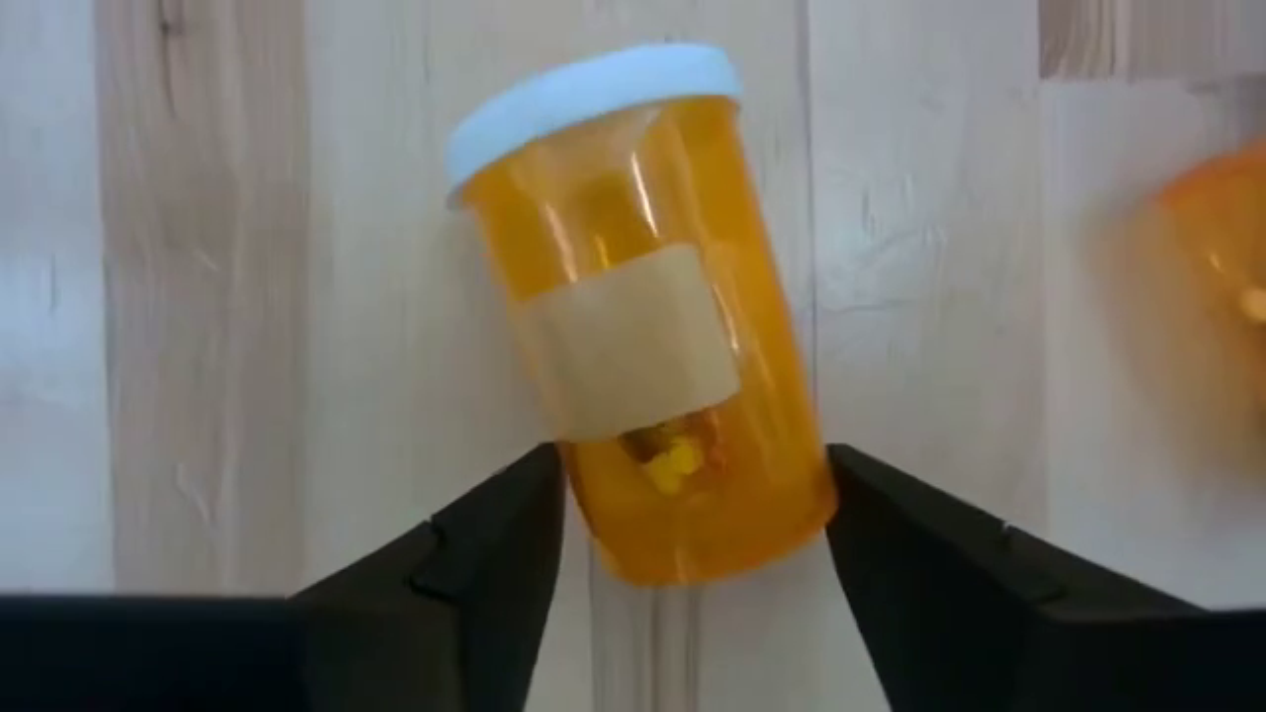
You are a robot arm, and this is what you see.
For a 0.09 metres opening, is the white-capped orange pill bottle at (600, 178) narrow enough? Write 1 for yes and 0 for no. Answer: 1
Could you tell me how long the white-capped orange pill bottle at (600, 178) is in the real world? Answer: About 0.071 metres.
